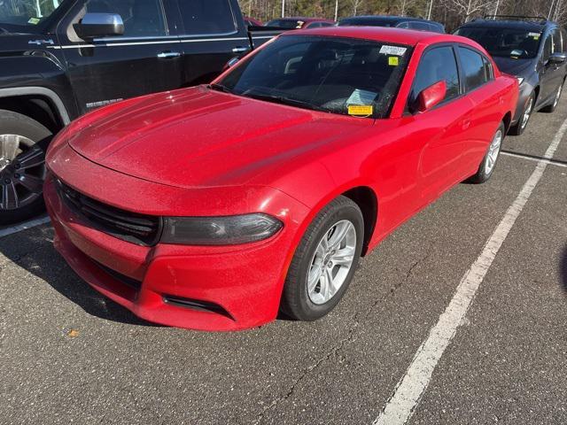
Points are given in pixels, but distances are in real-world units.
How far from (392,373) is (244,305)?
0.88 meters

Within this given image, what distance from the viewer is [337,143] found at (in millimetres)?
2455

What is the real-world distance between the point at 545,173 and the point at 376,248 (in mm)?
3351

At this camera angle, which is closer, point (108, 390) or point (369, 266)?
point (108, 390)

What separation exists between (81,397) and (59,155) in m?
1.34

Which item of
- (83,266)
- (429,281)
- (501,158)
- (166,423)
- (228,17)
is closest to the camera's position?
(166,423)

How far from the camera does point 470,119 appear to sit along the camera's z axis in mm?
3758

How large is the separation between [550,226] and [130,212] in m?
3.81

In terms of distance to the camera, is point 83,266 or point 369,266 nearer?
point 83,266

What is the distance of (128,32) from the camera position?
4117 mm

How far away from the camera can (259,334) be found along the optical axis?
2541 millimetres

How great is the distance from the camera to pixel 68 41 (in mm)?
3648

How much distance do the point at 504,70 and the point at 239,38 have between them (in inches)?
172

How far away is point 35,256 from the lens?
3145mm

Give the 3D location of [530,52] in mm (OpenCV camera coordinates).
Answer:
(4122, -2672, 7367)

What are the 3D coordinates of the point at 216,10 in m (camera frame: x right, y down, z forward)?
(-0.74, -2.24, 4.89)

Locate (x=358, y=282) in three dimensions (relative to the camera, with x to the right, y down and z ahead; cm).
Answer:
(52, 49, 307)

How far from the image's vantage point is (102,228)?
2.24 metres

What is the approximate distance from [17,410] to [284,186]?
159 cm

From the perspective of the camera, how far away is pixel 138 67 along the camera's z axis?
4.16 m

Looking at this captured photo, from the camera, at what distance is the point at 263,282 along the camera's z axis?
6.95 ft

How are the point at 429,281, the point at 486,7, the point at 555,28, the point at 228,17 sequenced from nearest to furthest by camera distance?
the point at 429,281 → the point at 228,17 → the point at 555,28 → the point at 486,7

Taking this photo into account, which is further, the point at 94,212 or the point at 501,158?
the point at 501,158
